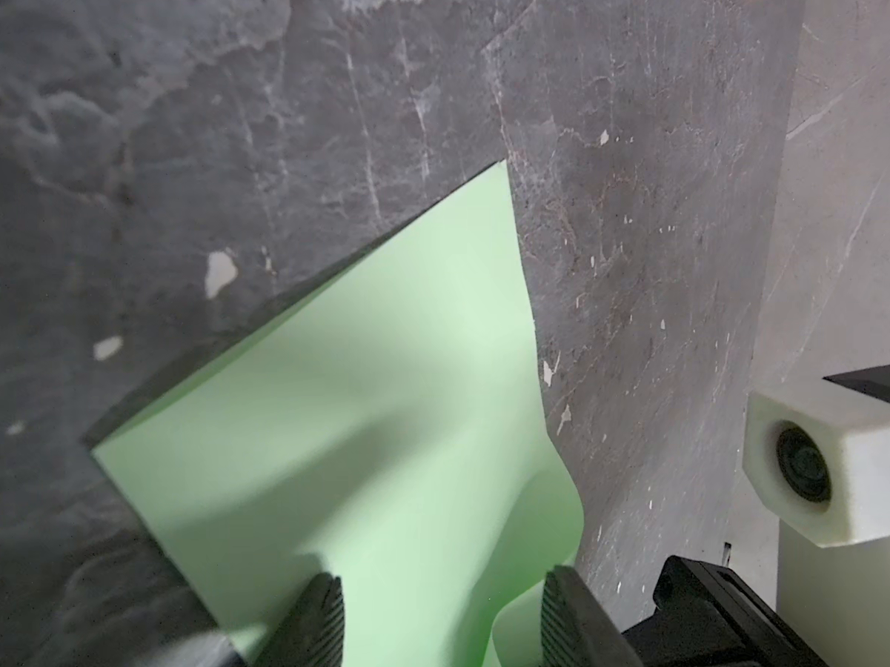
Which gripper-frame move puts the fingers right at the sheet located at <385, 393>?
left: 1.0 cm; up: 3.0 cm; forward: 2.2 cm
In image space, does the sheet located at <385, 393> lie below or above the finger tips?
above
